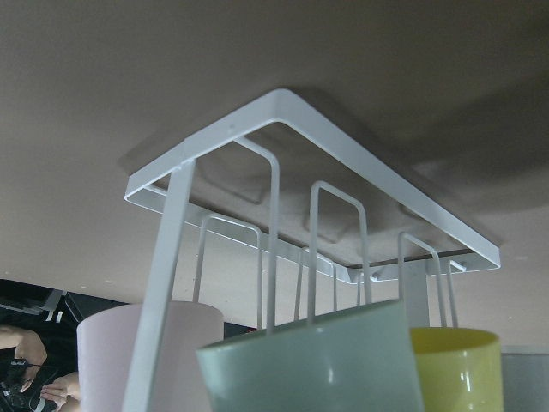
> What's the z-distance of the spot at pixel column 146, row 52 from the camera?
Somewhere near 143 mm.
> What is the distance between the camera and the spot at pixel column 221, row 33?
Maybe 131 mm.
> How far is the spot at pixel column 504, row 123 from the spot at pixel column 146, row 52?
Around 140 mm, point to point.
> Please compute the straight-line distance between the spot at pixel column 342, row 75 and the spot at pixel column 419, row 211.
Close to 100 mm.
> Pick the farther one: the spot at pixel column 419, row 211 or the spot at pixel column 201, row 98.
I'd go with the spot at pixel column 419, row 211.
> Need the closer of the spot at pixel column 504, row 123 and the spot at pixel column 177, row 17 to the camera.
The nearer one is the spot at pixel column 177, row 17.
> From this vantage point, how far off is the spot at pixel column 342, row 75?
The depth is 144 mm.
